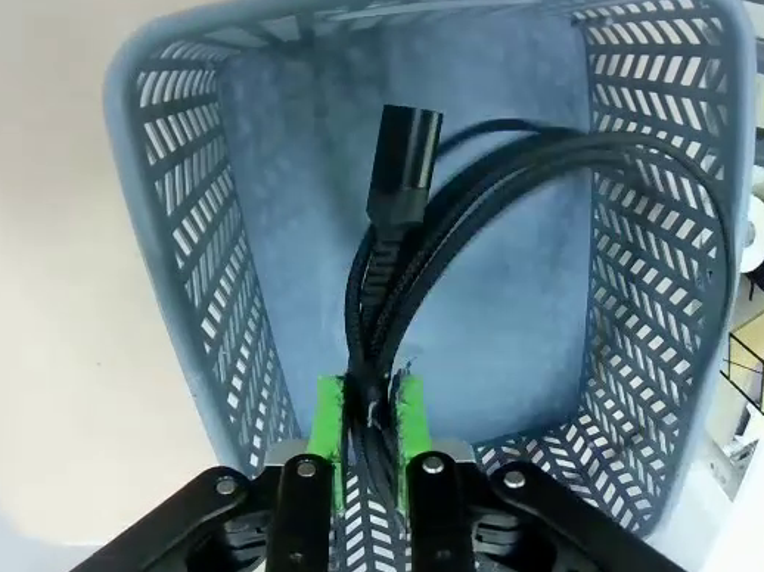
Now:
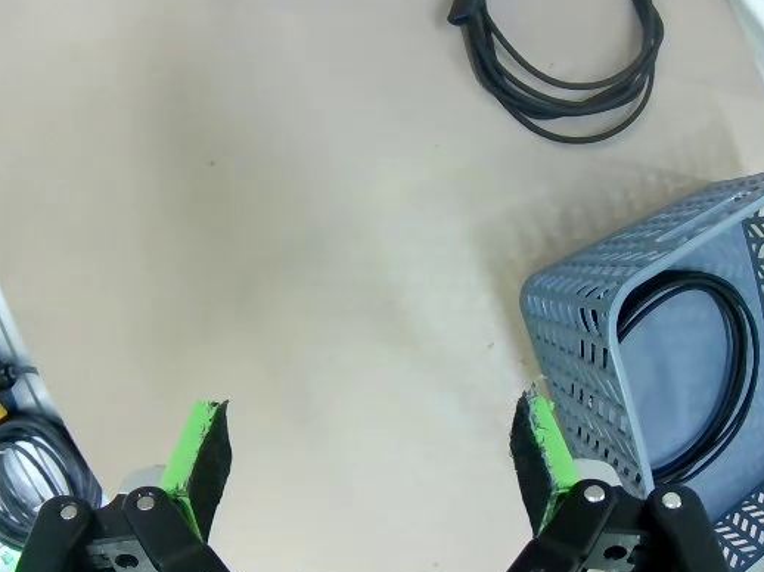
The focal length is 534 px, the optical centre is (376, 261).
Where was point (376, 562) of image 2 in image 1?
[42, 341]
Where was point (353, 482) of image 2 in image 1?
[20, 244]
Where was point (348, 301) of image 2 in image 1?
[34, 44]
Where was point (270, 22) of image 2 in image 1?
out of view
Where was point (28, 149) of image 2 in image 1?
out of view
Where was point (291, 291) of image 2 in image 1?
out of view
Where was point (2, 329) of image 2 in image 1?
out of view
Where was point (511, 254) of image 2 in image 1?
hidden
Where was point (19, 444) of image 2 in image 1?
out of view
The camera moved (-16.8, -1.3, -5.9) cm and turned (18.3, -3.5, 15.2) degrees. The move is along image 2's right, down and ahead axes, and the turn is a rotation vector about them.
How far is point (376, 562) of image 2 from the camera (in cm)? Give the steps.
In image 1: (42, 341)
Lens distortion: too large to triangulate
Depth ≈ 33.0 cm
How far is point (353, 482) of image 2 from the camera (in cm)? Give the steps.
In image 1: (20, 244)
Lens distortion: too large to triangulate
Depth ≈ 32.5 cm
